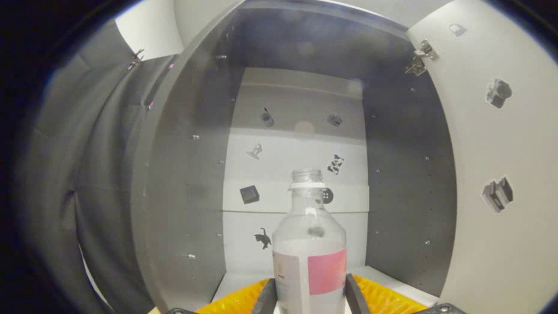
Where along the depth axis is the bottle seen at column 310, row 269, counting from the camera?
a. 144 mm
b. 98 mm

b

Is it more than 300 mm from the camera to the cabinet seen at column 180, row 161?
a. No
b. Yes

a

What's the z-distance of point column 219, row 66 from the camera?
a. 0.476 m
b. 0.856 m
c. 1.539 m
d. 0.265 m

d

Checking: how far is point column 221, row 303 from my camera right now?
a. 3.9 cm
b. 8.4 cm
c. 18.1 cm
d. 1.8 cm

b

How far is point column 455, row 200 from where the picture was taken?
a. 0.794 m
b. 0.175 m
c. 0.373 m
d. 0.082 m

b

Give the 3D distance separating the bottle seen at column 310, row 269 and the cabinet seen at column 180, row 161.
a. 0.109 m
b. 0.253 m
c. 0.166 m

c

